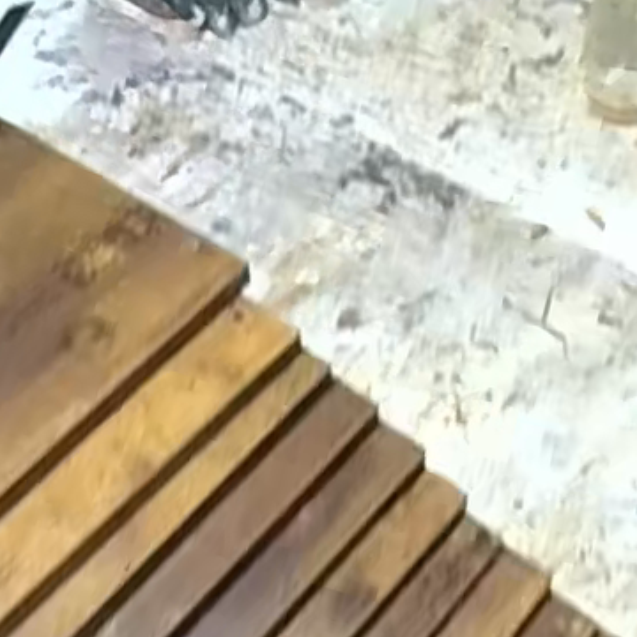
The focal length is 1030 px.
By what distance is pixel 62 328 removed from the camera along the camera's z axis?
0.396 meters

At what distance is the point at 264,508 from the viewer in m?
0.382

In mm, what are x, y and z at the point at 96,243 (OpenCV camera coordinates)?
(-92, -31, 421)

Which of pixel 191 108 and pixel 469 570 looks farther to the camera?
pixel 191 108

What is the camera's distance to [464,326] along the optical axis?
543mm

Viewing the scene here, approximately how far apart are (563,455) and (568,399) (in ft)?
0.109

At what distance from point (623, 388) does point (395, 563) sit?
17.9 cm

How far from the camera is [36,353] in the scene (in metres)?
0.390

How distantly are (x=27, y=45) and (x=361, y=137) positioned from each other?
0.255 m

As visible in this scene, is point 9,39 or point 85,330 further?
point 9,39

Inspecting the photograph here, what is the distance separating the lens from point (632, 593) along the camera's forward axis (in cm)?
44.6

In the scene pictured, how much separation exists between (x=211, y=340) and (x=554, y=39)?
1.379 feet

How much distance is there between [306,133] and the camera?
2.115ft

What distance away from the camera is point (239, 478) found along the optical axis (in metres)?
0.386

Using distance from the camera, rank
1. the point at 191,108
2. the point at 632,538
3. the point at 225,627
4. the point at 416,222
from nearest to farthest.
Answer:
the point at 225,627, the point at 632,538, the point at 416,222, the point at 191,108

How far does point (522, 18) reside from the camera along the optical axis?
731 mm

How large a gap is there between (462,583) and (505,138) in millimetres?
338

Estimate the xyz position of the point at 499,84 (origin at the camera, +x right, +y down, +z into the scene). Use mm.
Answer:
(119, -154, 689)

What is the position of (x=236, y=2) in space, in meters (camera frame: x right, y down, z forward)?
(-0.059, -0.226, 0.741)

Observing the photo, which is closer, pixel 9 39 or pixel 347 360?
pixel 347 360

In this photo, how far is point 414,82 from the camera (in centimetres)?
69.5

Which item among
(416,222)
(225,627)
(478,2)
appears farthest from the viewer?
(478,2)

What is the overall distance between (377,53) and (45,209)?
35.2 cm
